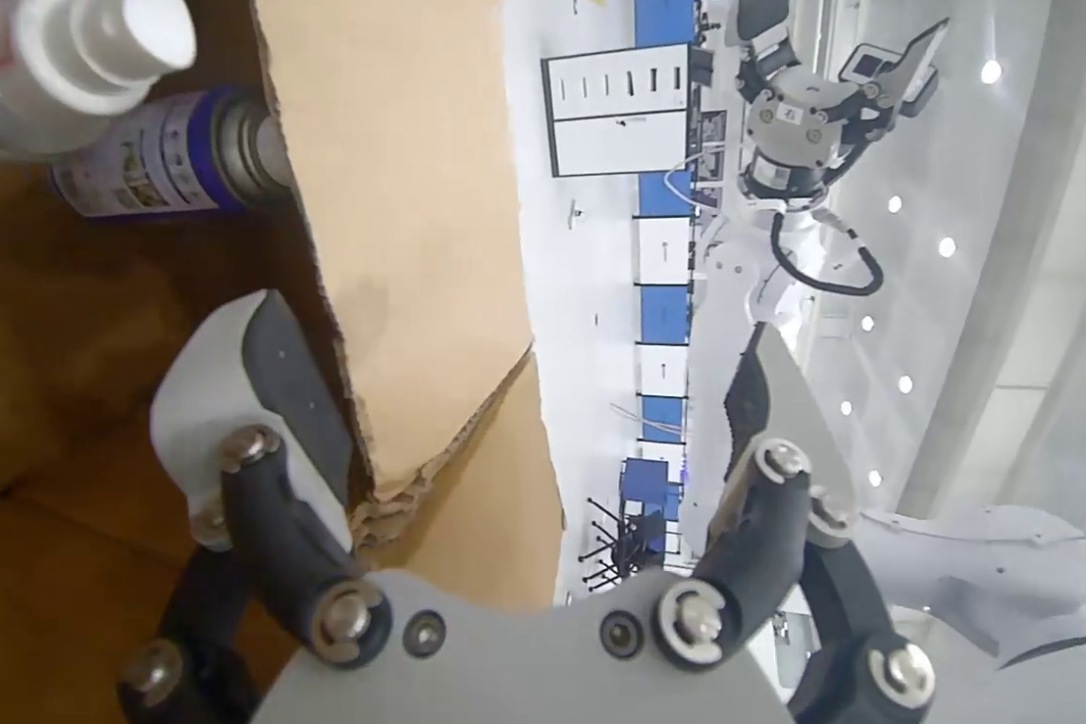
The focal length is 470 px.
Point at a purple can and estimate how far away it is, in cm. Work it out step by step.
Position in the image: (153, 156)
Edge pixels: (159, 101), (177, 213)
Size in pixels = √((177 − 159)² + (213 − 101)²) = 113 px
Physical size ≈ 3.7 cm
Distance from the camera = focal length × physical size / size in pixels = 470 × 3.7 / 113 = 15.4 cm
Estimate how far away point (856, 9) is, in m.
4.623
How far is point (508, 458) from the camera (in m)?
0.205
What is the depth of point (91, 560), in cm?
12.8
